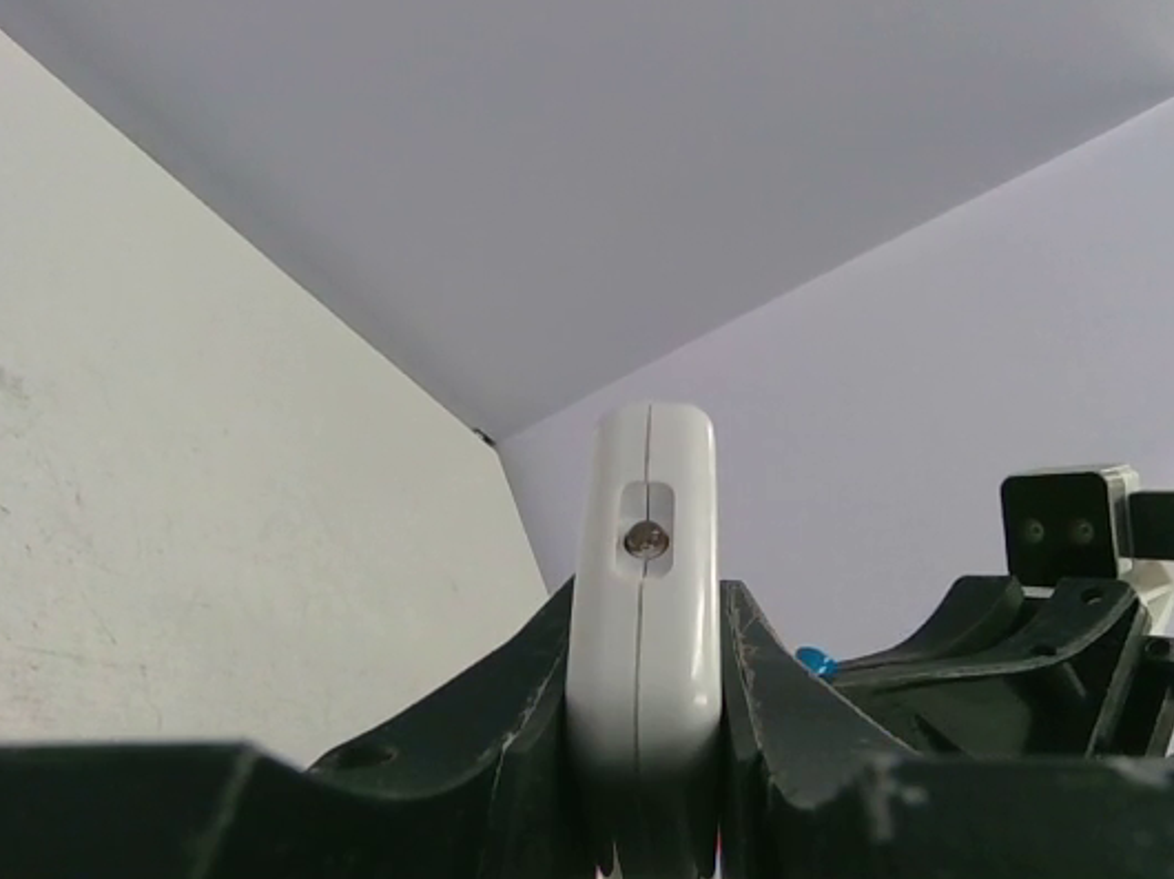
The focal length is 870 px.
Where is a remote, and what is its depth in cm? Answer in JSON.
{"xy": [645, 618], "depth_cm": 9.3}
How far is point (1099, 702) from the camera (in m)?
0.237
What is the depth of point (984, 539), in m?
0.870
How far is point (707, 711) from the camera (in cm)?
8.7
